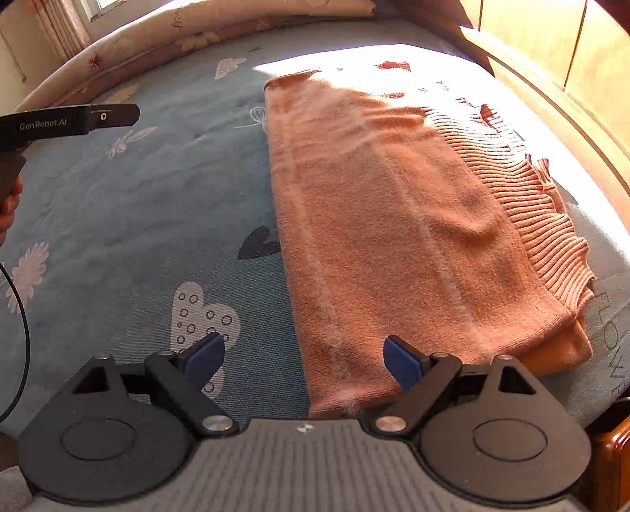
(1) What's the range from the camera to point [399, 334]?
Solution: 7.0 inches
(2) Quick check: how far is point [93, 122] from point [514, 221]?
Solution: 12.5 inches
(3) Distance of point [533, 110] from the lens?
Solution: 12.8 inches
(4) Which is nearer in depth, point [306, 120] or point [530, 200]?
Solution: point [530, 200]
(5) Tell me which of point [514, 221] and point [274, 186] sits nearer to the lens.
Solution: point [514, 221]
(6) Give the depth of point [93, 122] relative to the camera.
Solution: 5.1 inches
